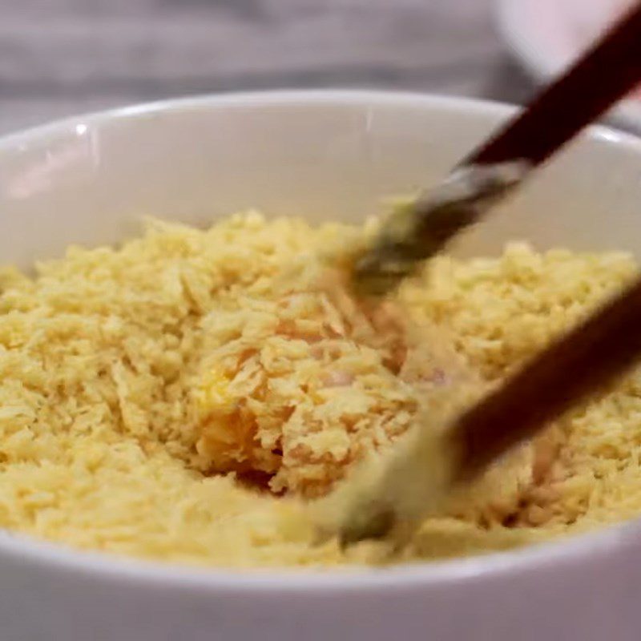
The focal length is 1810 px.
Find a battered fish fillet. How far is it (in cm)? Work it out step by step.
Position in the image: (325, 388)
Opposite edges: (200, 385), (532, 448)
Span in pixels = sqrt((532 - 200)^2 + (448 - 385)^2) = 338 px
Physical span: about 8.0 cm
Depth = focal length * physical span / span in pixels = 1810 * 8.0 / 338 = 42.8 cm
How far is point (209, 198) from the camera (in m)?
0.517
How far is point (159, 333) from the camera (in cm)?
47.0
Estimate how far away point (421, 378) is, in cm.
42.9
